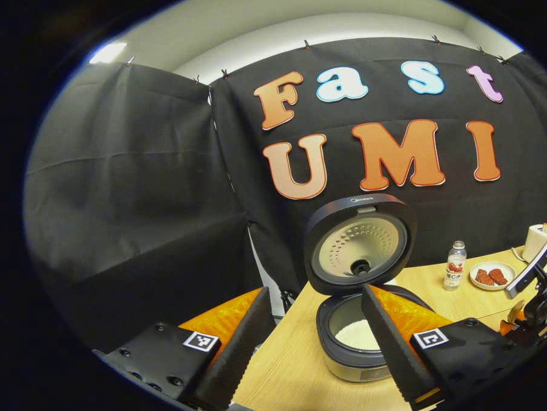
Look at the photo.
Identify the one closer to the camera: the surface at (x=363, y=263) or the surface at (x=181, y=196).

The surface at (x=363, y=263)

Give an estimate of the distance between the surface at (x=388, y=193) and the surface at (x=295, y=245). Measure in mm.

577 millimeters

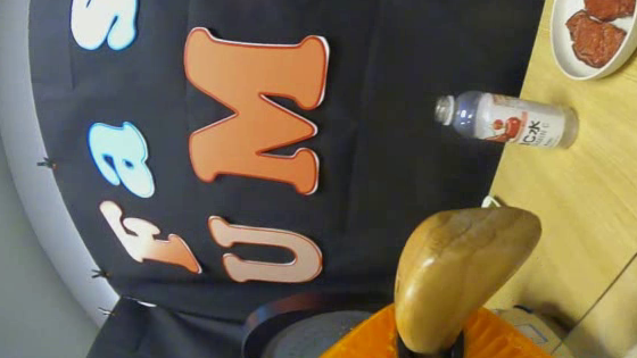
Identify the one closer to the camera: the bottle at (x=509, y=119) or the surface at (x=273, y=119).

The bottle at (x=509, y=119)

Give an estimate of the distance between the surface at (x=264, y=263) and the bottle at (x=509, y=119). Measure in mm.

789 millimeters

